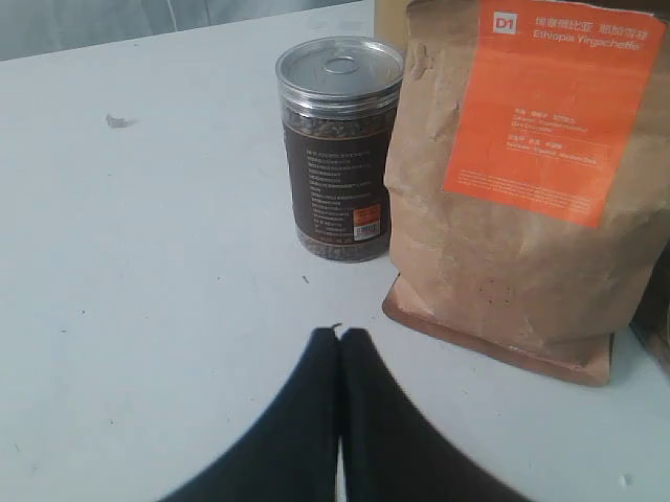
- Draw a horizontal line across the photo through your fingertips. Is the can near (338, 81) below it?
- No.
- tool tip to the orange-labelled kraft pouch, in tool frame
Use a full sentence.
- The hand-frame displacement from the fingertips to the orange-labelled kraft pouch is 7.9 cm right, 2.2 cm up and 10.9 cm forward.
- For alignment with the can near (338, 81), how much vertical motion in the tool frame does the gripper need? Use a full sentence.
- According to the wrist camera, the can near (338, 81) sits relative to the claw's center line at 4.9 cm up.
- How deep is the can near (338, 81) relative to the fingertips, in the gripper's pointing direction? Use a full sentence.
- For the fingertips to be even with the can near (338, 81), the arm must advance 18.2 cm.
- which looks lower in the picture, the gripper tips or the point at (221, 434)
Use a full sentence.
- In the picture, the point at (221, 434) appears lower than the gripper tips.
